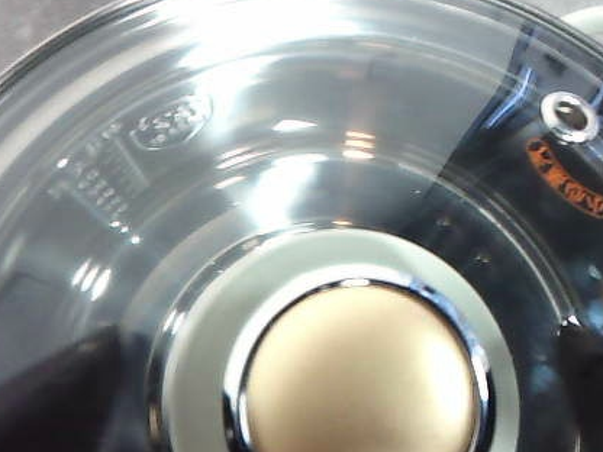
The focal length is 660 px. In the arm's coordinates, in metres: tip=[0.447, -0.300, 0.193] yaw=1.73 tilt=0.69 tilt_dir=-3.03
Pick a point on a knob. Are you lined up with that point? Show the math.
Knob: at (358, 406)
Spot straight below the gripper: (339, 343)
Error right in the image: about 0.003 m
Error up in the image: about -0.014 m
Image right, in the arm's axes = (cos(yaw), sin(yaw)) = (cos(1.73), sin(1.73)) = (-0.159, 0.987)
Image up, in the arm's axes = (-sin(yaw), cos(yaw)) = (-0.987, -0.159)
Move = error right * image right + error up * image up = 0.003 * (-0.159, 0.987) + (-0.014) * (-0.987, -0.159) = (0.013, 0.005) m
Goal = tip + move = (0.447, -0.300) + (0.013, 0.005) = (0.460, -0.295) m
Length of the move = sqrt(0.013^2 + 0.005^2) = 0.014 m
Lined up (within 0.02 m)? 0.014 < 0.02, so yes
